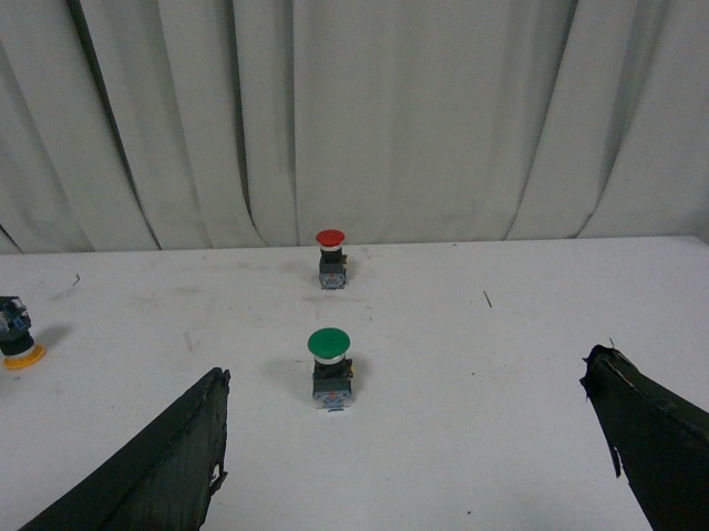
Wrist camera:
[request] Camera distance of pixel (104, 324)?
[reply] 55.1 cm from the camera.
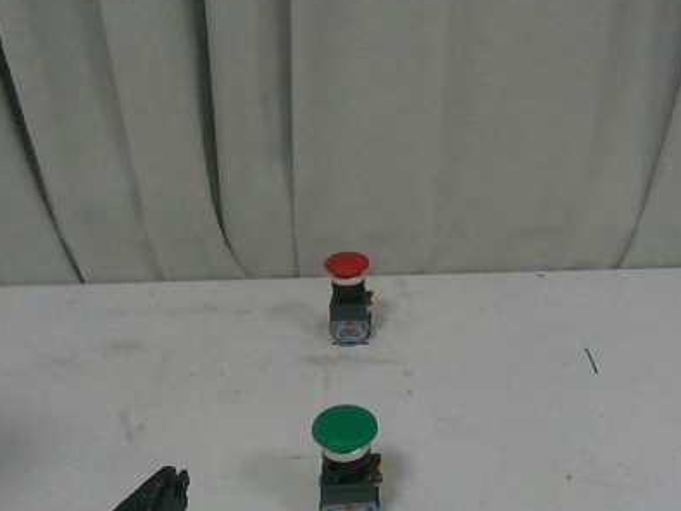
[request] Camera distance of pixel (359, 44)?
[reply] 58.0 cm from the camera.
